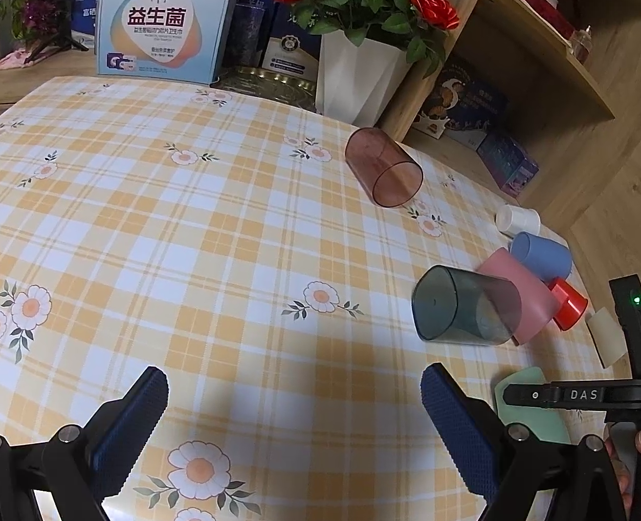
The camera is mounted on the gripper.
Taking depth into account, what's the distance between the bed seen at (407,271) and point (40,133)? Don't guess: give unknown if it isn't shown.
unknown

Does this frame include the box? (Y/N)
Y.

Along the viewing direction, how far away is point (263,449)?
~0.171 meters.

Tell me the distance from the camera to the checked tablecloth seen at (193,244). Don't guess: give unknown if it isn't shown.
~0.249 meters.

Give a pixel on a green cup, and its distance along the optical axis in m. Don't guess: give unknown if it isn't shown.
(540,424), 0.216 meters

